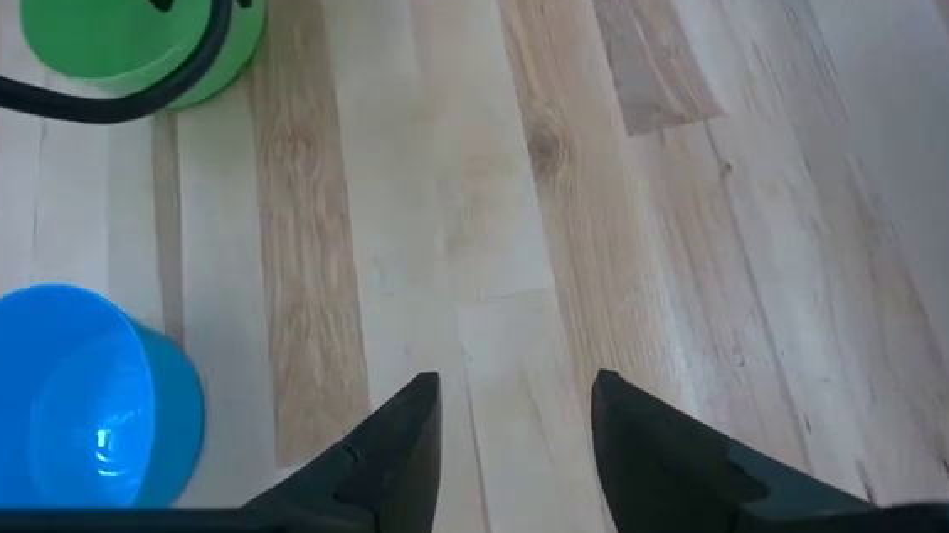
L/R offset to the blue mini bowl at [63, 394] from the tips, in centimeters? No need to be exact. 21 centimeters left
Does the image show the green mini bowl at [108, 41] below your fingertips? no
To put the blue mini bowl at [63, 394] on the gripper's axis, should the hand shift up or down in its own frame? down
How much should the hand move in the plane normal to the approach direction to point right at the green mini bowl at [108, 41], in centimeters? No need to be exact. 21 centimeters left / 8 centimeters up
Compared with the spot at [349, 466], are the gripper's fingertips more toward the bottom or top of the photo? top
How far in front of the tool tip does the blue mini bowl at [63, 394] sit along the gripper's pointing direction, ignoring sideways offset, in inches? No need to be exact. 5 inches
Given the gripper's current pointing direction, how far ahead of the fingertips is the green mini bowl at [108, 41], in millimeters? 234 millimeters
